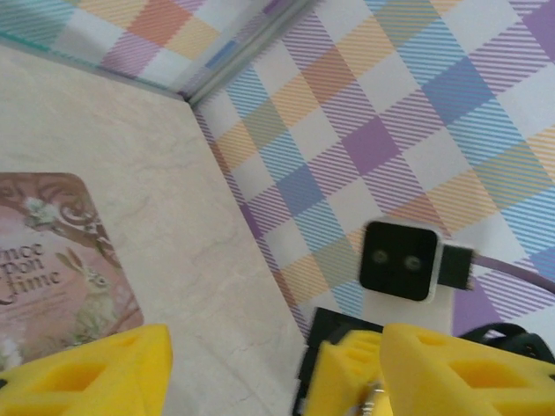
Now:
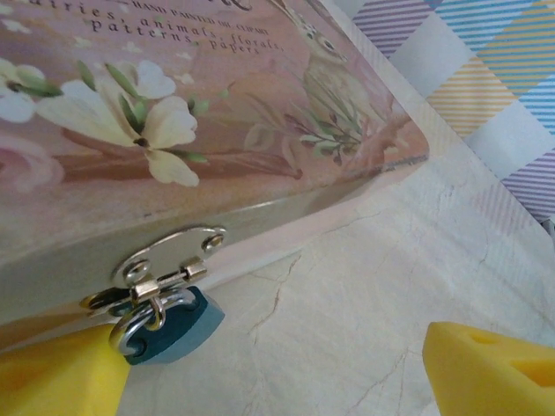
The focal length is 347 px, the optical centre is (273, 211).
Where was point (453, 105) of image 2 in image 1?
[295, 279]
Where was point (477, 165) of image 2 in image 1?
[291, 328]
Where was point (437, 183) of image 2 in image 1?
[238, 340]
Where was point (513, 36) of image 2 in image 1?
[331, 250]
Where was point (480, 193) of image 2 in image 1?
[277, 350]
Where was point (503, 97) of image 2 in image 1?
[323, 285]
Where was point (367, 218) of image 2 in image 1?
hidden
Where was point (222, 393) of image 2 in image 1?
out of view
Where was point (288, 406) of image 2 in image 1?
out of view
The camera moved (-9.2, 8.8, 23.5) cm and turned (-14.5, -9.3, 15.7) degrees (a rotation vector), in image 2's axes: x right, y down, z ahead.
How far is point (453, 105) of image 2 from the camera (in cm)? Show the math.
Same point in image 1: (295, 279)
Lens distortion: small
Without the rotation = (295, 279) rotated by (14.5, 9.3, -15.7) degrees = (357, 175)
Shift in x = 357 - 453 = -96 px
Pixels from centre = 357 - 273 = 84 px
Depth = (focal length × move right - pixels from centre × move ahead) / shift = (347 × (-9.2) - 84 × 23.5) / (-96) = (-3192.4 - 1974) / (-96) = -5166.4 / (-96) = 53.8 cm
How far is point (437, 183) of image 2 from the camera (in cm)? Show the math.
Same point in image 1: (238, 340)
Lens distortion: small
Without the rotation = (238, 340) rotated by (14.5, 9.3, -15.7) degrees = (317, 245)
Shift in x = 317 - 437 = -120 px
Pixels from centre = 317 - 273 = 44 px
Depth = (focal length × move right - pixels from centre × move ahead) / shift = (347 × (-9.2) - 44 × 23.5) / (-120) = (-3192.4 - 1034) / (-120) = -4226.4 / (-120) = 35.2 cm
